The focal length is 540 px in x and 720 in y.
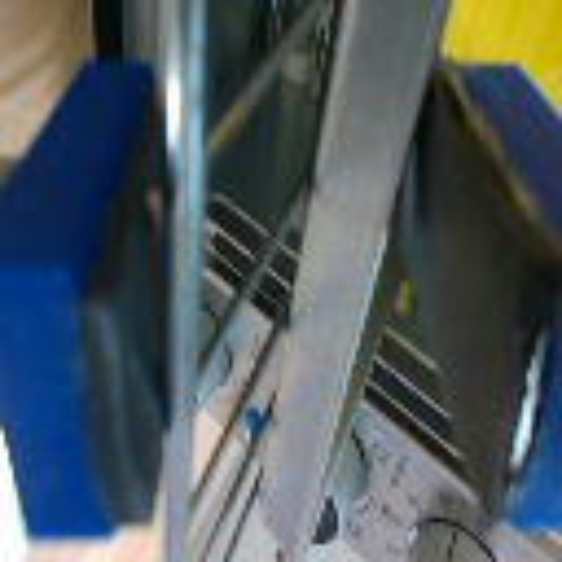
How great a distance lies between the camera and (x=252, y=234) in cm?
23.8

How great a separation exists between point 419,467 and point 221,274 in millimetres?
104

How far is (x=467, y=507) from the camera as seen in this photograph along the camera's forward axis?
0.214m

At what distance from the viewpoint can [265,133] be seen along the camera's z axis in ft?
0.849

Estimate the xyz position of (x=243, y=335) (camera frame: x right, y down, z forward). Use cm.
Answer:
(-1.8, 1.9, 24.9)

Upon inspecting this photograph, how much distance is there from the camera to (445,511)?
0.221 meters

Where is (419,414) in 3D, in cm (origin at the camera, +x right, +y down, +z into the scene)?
(5.5, 4.0, 21.6)

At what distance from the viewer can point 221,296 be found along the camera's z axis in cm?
24.6

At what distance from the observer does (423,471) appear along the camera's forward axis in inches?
8.66

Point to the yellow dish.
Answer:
[502, 32]

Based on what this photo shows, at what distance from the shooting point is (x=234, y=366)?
10.19 inches

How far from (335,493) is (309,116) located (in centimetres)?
13.2

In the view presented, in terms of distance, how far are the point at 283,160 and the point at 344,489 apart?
4.48 inches

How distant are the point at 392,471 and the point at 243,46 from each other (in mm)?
163

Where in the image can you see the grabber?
(296, 309)

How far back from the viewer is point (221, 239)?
0.797 ft
